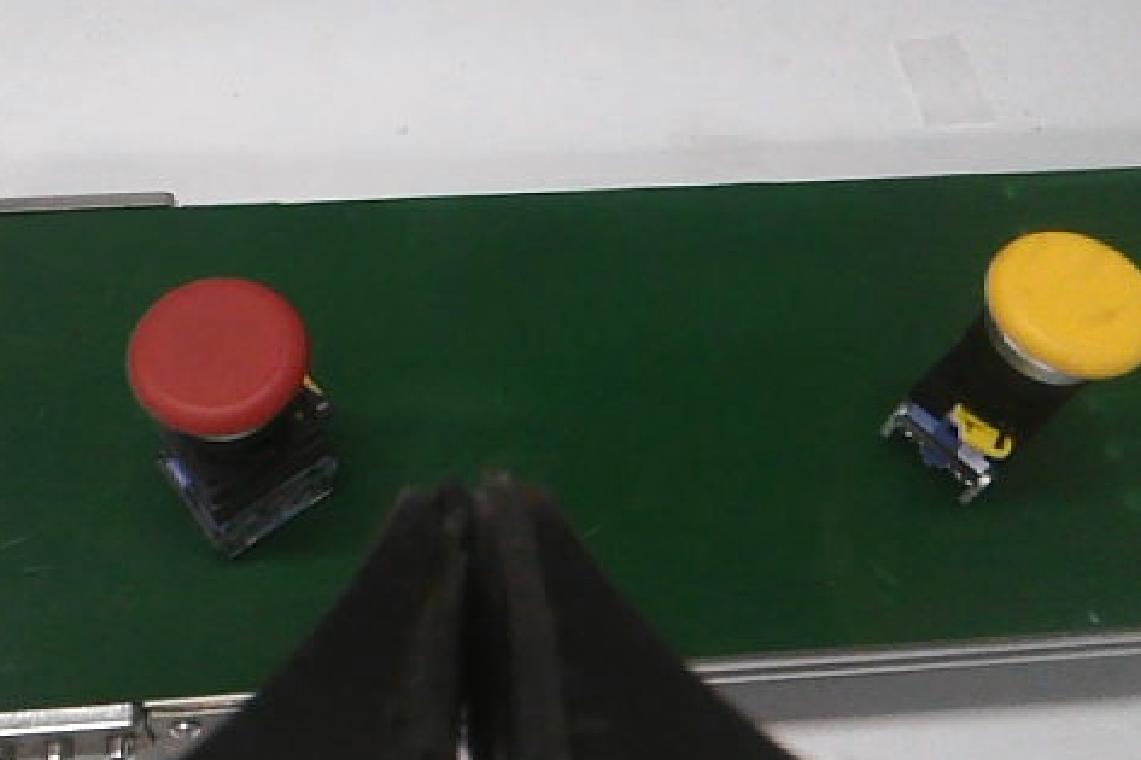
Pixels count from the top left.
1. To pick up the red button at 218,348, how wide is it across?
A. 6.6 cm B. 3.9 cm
B
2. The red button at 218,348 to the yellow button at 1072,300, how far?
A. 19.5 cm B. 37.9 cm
A
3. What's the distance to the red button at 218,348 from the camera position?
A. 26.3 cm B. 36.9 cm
A
